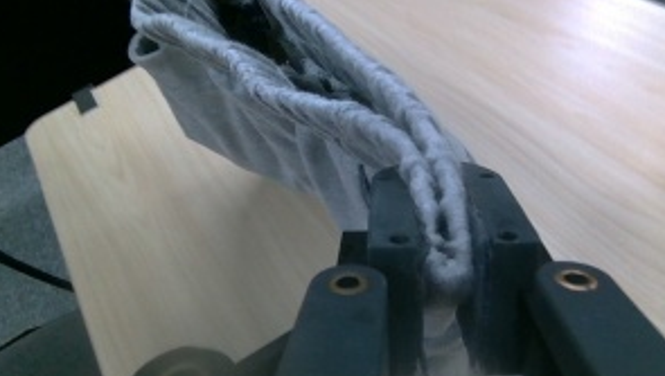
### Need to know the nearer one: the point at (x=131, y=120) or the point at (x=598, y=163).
point at (x=598, y=163)

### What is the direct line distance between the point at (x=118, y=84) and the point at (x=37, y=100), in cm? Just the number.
92.0

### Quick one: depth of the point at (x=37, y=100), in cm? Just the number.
136.0

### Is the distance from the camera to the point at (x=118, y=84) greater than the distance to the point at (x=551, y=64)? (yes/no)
yes

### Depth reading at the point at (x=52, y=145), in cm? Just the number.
56.2

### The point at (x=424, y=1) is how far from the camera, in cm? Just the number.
55.5

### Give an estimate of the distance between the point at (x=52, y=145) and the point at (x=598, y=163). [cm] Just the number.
54.6

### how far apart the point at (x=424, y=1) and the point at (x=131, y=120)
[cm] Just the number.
35.2

